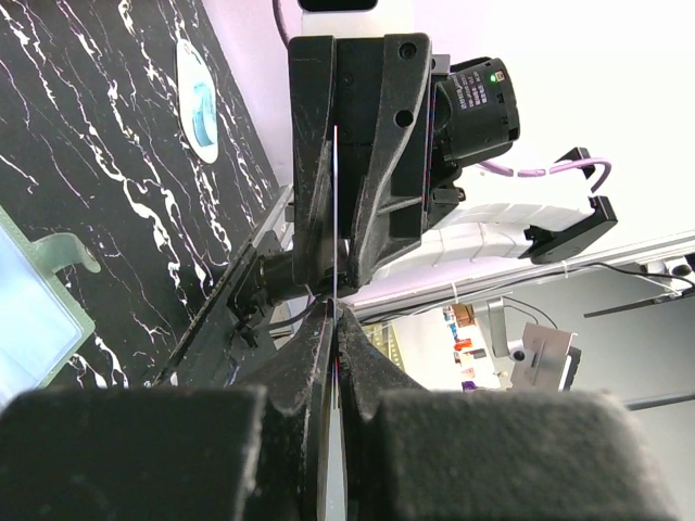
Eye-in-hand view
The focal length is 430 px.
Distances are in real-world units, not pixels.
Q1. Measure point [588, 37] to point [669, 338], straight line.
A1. 342.8 cm

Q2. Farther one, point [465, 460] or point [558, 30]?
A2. point [558, 30]

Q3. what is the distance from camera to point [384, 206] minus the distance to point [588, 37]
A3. -44.3 cm

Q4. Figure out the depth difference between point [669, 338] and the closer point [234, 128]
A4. 257.0 cm

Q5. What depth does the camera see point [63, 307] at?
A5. 24.8 cm

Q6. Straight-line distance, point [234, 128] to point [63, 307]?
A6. 41.8 cm

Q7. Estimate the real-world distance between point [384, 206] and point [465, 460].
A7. 16.5 cm

